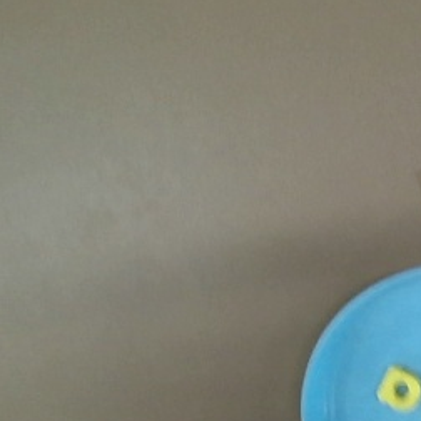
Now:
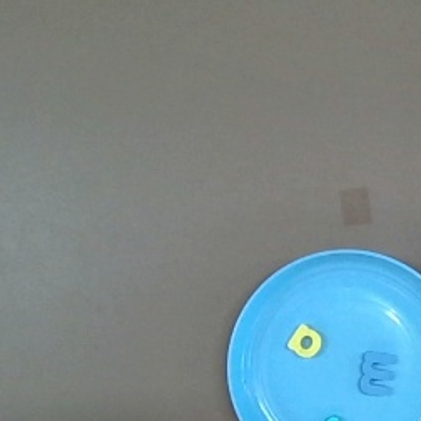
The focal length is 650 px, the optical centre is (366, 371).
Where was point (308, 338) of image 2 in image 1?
[402, 384]
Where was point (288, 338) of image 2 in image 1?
[376, 386]
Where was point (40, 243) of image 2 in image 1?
[66, 299]
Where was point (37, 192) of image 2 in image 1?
[47, 239]
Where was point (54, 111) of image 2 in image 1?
[38, 131]
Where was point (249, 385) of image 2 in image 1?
out of view
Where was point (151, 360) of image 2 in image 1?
out of view
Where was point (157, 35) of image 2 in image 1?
out of view
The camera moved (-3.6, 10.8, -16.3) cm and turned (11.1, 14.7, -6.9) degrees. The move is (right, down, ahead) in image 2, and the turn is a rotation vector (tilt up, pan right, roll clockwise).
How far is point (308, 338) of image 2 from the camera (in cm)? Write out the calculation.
Match in image 1: (402, 384)
Lens distortion: small
With the camera's turn undone = (402, 384) rotated by (-11.1, -14.7, 6.9) degrees = (222, 508)
Disparity in y = 508 - 338 = 170 px
Pixels from centre = 508 - 371 = 137 px
Depth = (focal length × move down - pixels from centre × move ahead) / disparity = (650 × 10.8 - 137 × (-16.3)) / 170 = (7020 - (-2233.1)) / 170 = 9253.1 / 170 = 54.4 cm
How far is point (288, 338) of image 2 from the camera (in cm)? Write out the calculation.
Match in image 1: (376, 386)
Lens distortion: small
With the camera's turn undone = (376, 386) rotated by (-11.1, -14.7, 6.9) degrees = (194, 508)
Disparity in y = 508 - 338 = 170 px
Pixels from centre = 508 - 371 = 137 px
Depth = (focal length × move down - pixels from centre × move ahead) / disparity = (650 × 10.8 - 137 × (-16.3)) / 170 = (7020 - (-2233.1)) / 170 = 9253.1 / 170 = 54.4 cm
